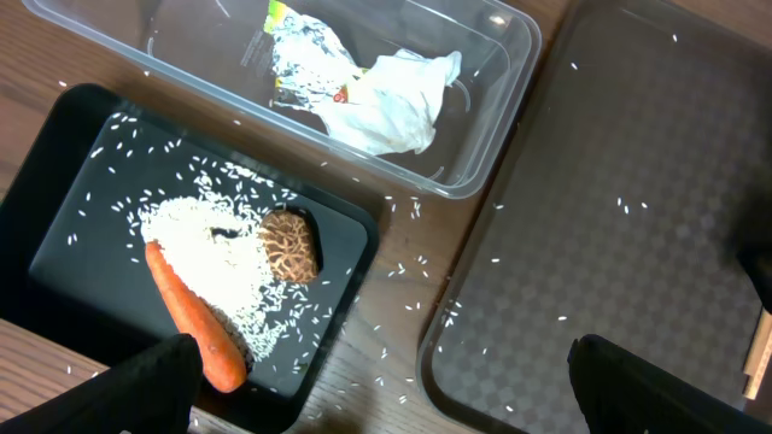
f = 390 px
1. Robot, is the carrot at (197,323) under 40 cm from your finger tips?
Yes.
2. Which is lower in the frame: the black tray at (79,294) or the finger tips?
In the frame, the finger tips appear lower than the black tray at (79,294).
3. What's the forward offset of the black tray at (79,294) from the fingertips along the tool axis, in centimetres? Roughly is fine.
Still 20 cm.
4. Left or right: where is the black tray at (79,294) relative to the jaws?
Left, no doubt.
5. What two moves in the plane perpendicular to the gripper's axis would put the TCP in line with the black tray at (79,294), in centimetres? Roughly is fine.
It's 26 cm to the left and 13 cm down.
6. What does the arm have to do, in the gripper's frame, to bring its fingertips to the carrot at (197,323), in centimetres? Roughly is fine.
Measured from the fingertips in gripper coordinates, the carrot at (197,323) lies 15 cm to the left, 14 cm down and 17 cm forward.
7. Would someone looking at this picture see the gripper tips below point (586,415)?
No.
